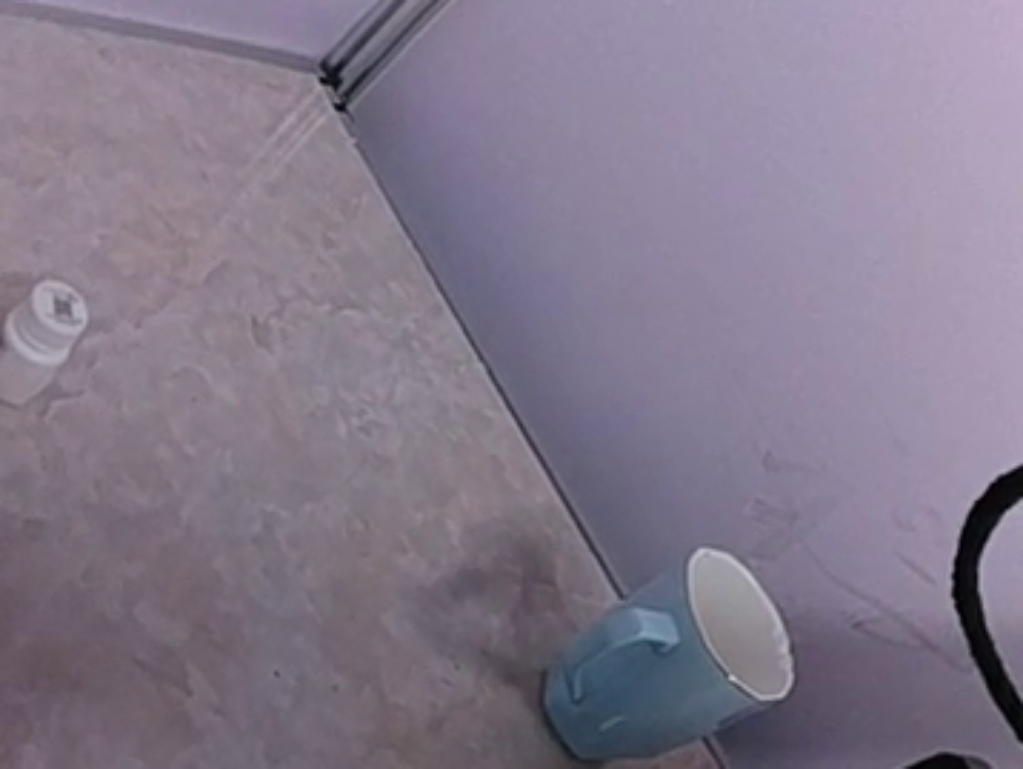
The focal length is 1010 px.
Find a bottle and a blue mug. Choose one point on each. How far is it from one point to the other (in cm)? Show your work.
Bottle: pixel (15, 364), depth ≈ 34.5 cm
Blue mug: pixel (695, 656), depth ≈ 44.7 cm
Offset in the image plane ≈ 29.5 cm
Depth offset = 44.7 − 34.5 = 10.2 cm
Straight-line distance = √(offset in the image plane² + depth offset²) = √(29.5² + 10.2²) = 31.2 cm
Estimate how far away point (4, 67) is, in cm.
44.5
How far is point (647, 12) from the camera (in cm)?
64.0
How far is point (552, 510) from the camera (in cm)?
62.4
